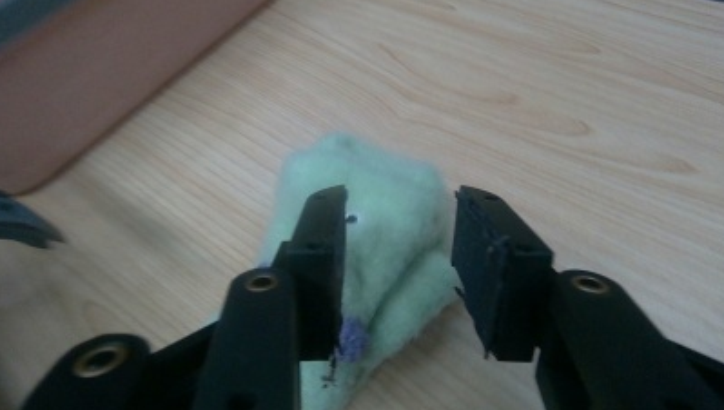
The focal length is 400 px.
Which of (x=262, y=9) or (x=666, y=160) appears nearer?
(x=666, y=160)

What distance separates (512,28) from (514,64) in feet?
0.117

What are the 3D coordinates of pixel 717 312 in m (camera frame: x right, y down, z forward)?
(0.144, 0.044, 0.159)

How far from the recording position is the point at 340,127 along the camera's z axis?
0.759 feet

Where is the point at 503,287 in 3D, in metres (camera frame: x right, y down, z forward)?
(0.026, 0.015, 0.073)

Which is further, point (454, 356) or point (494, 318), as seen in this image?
point (454, 356)

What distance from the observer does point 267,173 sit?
0.220m

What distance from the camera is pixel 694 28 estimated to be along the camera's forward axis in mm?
241

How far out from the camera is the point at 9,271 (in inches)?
8.12

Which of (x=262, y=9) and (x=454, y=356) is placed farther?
(x=262, y=9)

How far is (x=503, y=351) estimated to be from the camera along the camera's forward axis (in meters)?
0.076

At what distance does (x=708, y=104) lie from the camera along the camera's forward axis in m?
0.211

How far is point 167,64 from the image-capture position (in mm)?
257

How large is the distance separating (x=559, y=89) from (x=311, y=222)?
8.04 inches

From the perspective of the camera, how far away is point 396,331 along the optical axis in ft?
0.455

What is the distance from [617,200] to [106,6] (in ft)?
0.917

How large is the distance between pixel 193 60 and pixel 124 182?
0.331 feet

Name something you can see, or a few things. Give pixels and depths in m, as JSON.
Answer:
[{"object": "green glove", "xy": [387, 231], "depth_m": 0.139}]
